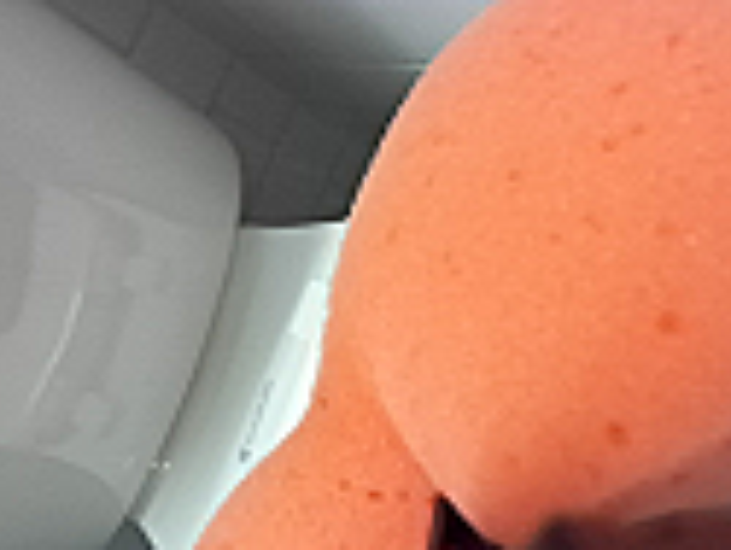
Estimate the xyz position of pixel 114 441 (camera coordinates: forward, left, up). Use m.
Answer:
(0.321, 0.153, -0.102)

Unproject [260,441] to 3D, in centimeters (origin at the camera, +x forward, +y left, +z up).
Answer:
(30.8, 6.2, -9.9)

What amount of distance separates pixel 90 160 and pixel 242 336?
0.133 m

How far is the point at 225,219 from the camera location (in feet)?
1.148

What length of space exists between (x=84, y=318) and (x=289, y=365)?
0.116 m

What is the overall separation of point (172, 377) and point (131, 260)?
7.9cm

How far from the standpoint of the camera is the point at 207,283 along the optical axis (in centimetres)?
33.9

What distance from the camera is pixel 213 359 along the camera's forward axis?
0.345 metres

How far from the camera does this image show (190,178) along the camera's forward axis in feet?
1.106

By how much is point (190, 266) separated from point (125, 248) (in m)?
0.039

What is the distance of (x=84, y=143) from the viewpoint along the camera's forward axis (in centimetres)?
29.7

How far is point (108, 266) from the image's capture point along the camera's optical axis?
30.1 centimetres

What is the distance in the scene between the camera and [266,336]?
324 millimetres

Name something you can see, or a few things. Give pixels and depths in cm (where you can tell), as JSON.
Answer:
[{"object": "glossy toilet", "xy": [73, 295], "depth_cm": 29.1}, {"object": "sponge", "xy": [611, 277]}]

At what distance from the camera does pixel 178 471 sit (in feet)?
1.110
